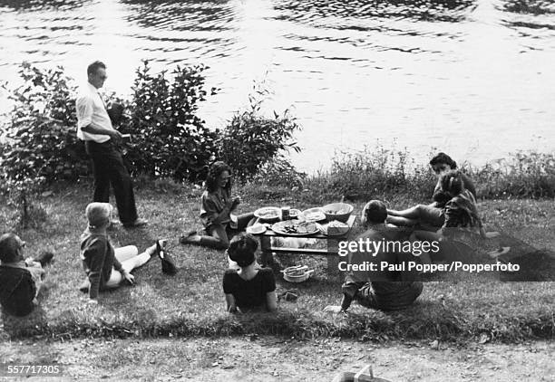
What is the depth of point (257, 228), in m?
16.562
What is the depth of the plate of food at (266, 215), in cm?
1735.9
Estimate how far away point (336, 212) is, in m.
17.125
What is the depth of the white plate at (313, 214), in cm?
1706.2
